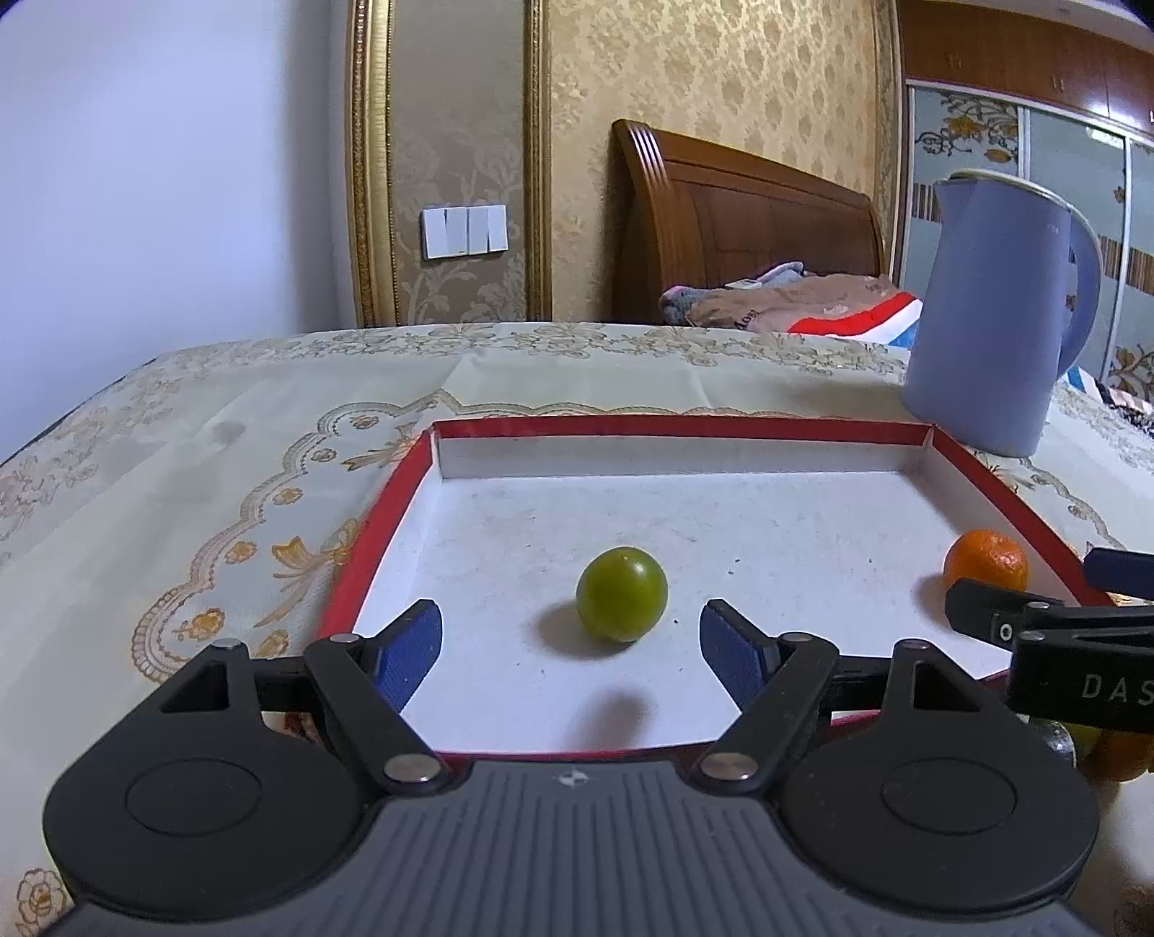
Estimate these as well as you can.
**Question:** Would the green fruit at x=622, y=590 make it through a 20 millimetres-wide passage? Return a boolean.
**Answer:** false

**Question:** From the camera, how far is the green fruit at x=622, y=590?
**Answer:** ~183 millimetres

